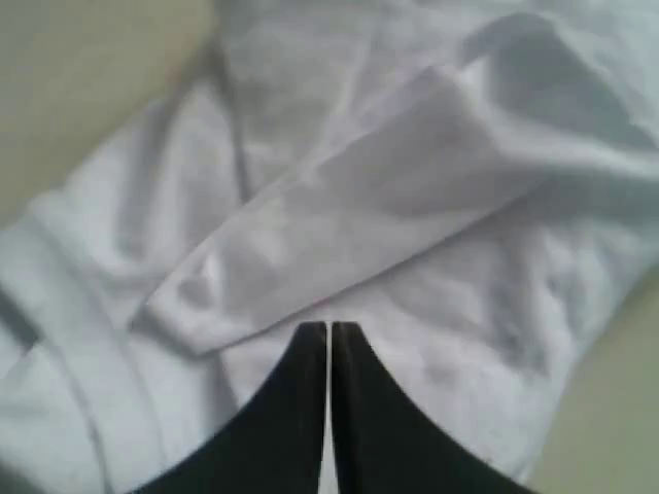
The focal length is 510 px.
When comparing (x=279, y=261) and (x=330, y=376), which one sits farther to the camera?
(x=279, y=261)

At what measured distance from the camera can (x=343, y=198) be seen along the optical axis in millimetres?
199

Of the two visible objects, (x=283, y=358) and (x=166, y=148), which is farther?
(x=166, y=148)

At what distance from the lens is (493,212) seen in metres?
0.21

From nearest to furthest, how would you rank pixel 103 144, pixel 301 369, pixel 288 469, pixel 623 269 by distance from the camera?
pixel 288 469
pixel 301 369
pixel 103 144
pixel 623 269

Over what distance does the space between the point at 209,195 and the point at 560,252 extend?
0.14 meters

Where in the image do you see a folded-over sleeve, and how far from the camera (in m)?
(340, 221), 0.198 m

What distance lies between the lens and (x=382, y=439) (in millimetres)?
71

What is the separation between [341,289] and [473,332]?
5.5 centimetres

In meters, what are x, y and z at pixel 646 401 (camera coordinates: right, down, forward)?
(0.141, 0.078, 0.226)

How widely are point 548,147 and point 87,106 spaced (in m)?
0.17

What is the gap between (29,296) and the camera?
16.6 centimetres

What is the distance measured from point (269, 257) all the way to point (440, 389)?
80mm

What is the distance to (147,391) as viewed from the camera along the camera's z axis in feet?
0.57

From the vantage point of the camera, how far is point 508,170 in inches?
7.90

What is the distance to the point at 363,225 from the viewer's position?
20.0 cm

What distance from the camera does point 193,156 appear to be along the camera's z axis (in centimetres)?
18.6

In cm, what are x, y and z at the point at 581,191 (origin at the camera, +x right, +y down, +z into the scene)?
(10.6, -1.4, 21.4)
